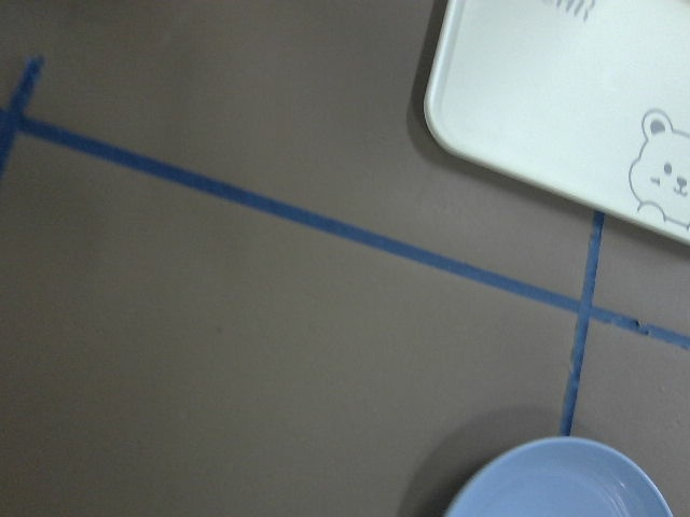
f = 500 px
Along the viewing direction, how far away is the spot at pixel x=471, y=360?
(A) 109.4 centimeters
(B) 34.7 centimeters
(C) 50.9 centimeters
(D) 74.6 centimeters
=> (B) 34.7 centimeters
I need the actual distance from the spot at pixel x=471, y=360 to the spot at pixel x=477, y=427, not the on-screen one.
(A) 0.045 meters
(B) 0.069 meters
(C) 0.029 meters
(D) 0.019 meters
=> (A) 0.045 meters
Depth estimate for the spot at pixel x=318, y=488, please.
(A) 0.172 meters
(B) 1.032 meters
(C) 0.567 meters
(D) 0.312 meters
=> (D) 0.312 meters
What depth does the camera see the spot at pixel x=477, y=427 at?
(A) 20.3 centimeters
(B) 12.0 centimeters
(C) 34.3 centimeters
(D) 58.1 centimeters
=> (C) 34.3 centimeters
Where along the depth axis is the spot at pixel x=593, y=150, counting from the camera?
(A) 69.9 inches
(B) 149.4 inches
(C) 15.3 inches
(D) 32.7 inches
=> (C) 15.3 inches
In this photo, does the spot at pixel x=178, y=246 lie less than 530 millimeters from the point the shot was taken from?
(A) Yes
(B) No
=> (A) Yes
